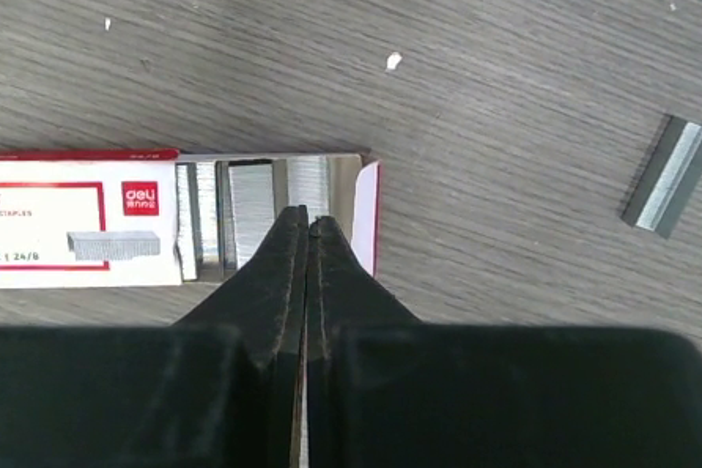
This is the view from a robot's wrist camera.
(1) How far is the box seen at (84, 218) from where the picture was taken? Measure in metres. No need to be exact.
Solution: 0.17 metres from the camera.
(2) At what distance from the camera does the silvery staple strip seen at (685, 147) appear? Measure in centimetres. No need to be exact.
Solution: I'd estimate 19 centimetres.
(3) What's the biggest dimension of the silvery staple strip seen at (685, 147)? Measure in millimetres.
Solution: About 36 millimetres, I think.
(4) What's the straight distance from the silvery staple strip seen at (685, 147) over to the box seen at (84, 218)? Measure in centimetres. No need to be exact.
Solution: ~18 centimetres
